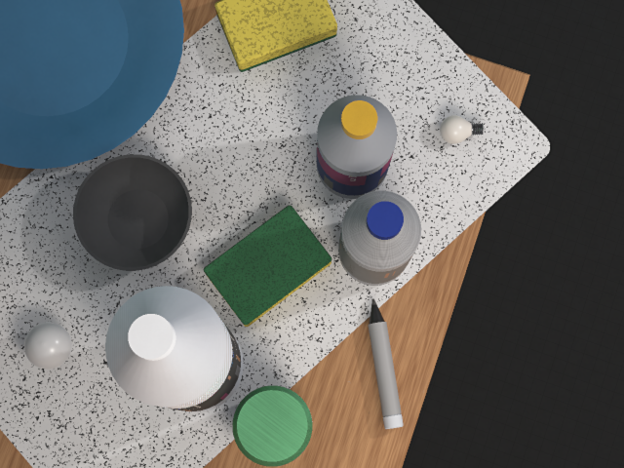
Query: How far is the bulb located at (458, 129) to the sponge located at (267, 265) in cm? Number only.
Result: 22.2
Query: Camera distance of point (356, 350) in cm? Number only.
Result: 106.1
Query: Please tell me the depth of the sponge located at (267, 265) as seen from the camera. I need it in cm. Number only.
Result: 104.9
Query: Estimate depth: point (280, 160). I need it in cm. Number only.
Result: 109.2
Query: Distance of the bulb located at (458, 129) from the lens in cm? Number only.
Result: 107.0
